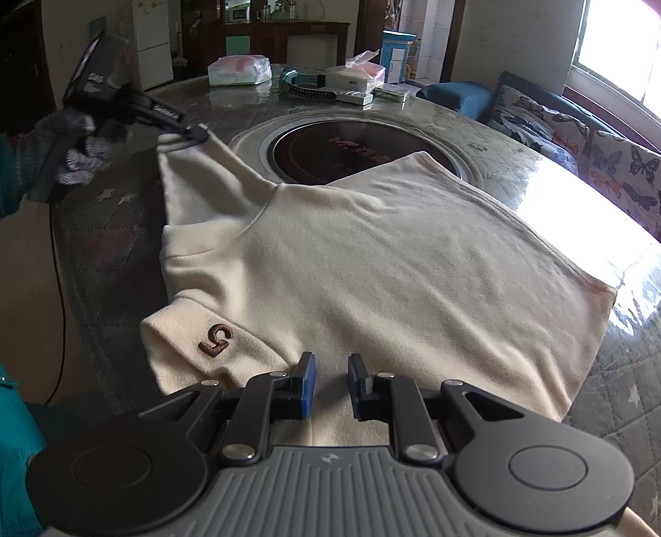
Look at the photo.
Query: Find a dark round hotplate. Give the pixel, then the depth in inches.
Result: column 350, row 151, 14.5 inches
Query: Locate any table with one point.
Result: column 553, row 194
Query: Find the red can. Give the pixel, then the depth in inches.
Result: This photo doesn't show any red can.
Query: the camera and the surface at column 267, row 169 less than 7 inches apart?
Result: no
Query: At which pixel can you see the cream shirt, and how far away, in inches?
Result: column 371, row 264, 8.8 inches
